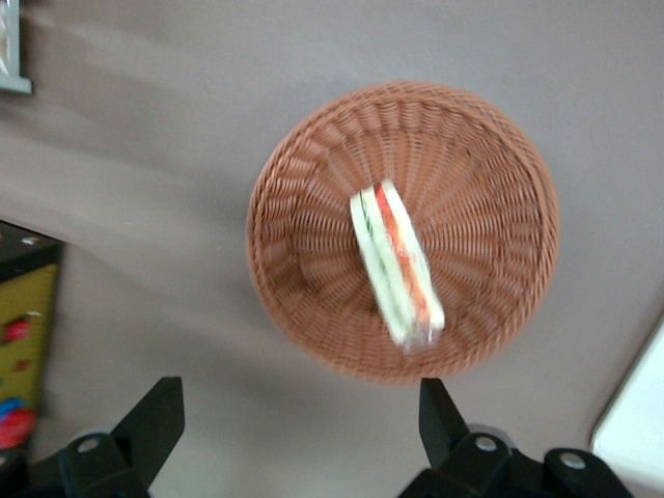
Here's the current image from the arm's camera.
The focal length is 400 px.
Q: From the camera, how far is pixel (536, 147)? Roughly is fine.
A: approx. 40 cm
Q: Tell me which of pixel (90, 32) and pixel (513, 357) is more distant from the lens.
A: pixel (513, 357)
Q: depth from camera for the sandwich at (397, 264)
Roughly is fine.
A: approx. 35 cm
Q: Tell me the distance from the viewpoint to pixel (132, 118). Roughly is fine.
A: approx. 42 cm
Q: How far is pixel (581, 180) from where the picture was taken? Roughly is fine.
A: approx. 41 cm
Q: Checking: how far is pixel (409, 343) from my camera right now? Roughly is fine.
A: approx. 33 cm
